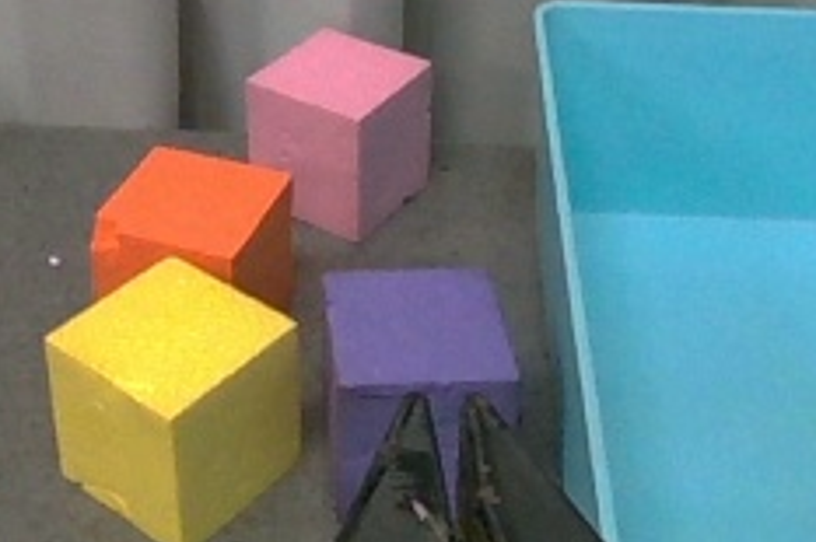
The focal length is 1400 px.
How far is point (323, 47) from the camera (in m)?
0.633
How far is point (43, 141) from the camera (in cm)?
68.3
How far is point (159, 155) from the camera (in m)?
0.551
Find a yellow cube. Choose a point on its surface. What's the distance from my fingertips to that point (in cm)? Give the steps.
Where the fingertips would meet: at (401, 431), depth ≈ 10.0 cm
Yellow cube: at (176, 372), depth ≈ 43.9 cm
Forward = object depth - fingertip depth = 43.9 - 10.0 = 33.9 cm
Right of the fingertips ≈ -4.4 cm
Down from the fingertips ≈ 5.7 cm
Distance = sqrt(forward^2 + right^2 + down^2) = sqrt(33.9^2 + (-4.4)^2 + 5.7^2) = 34.7 cm
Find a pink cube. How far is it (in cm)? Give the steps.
Location: (341, 103)
Opposite edges: (337, 33), (337, 232)
Size in pixels = 232 - 33 = 199 px
Real size ≈ 9.1 cm
Depth = focal length * real size / size in pixels = 1400 * 9.1 / 199 = 64.0 cm
